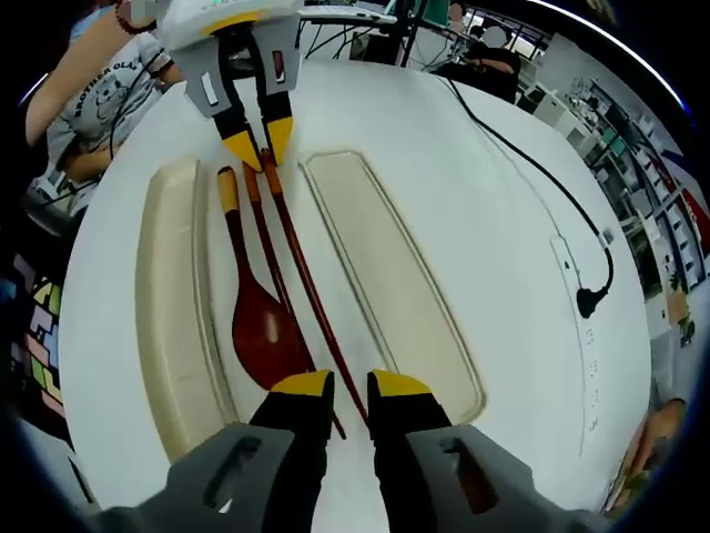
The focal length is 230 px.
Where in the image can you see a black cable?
[554,181]

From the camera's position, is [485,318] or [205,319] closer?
[205,319]

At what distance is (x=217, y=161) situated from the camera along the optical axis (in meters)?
0.179

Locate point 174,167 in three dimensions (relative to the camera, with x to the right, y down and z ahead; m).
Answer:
(-0.162, -0.090, 0.153)

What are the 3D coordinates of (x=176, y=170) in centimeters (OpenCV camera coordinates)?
(-16.2, -8.7, 15.7)

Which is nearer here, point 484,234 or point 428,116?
point 484,234

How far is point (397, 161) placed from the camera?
20.5 cm

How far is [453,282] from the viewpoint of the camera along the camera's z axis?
159 mm

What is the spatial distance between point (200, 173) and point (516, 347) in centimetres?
30.8

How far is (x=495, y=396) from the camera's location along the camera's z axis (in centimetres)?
12.6

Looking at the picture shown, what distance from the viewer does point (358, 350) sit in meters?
0.132

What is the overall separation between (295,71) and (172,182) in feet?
0.480

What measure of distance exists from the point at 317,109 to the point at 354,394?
11.27 inches

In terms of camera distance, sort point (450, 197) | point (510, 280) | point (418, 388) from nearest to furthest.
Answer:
point (418, 388) → point (510, 280) → point (450, 197)

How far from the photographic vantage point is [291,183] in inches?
6.93

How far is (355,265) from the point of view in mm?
154

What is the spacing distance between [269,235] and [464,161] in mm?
222

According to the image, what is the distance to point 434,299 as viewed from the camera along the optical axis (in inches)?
5.97
